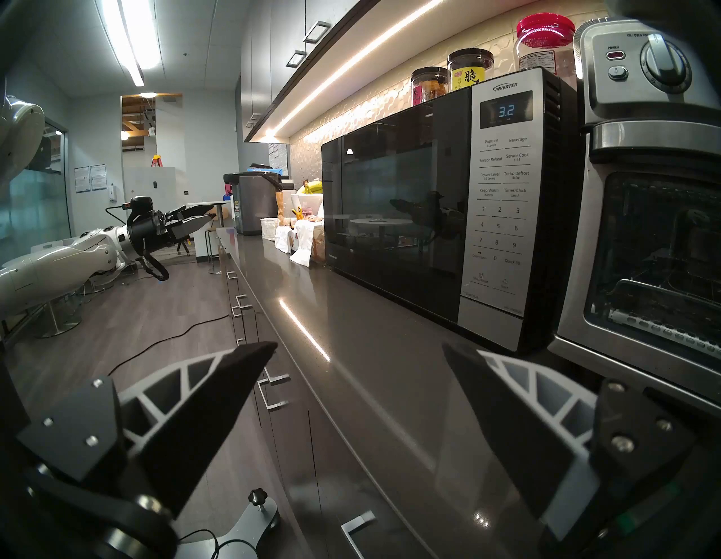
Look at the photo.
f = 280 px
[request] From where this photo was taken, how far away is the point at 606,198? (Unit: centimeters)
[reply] 19.2 centimeters
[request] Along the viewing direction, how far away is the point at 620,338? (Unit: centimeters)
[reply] 18.8 centimeters
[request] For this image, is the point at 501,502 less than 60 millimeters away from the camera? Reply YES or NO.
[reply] NO
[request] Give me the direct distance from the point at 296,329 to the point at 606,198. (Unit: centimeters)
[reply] 37.3 centimeters
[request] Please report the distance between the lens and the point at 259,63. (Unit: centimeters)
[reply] 124.4 centimeters
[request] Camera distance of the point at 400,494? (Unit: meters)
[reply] 0.151 meters
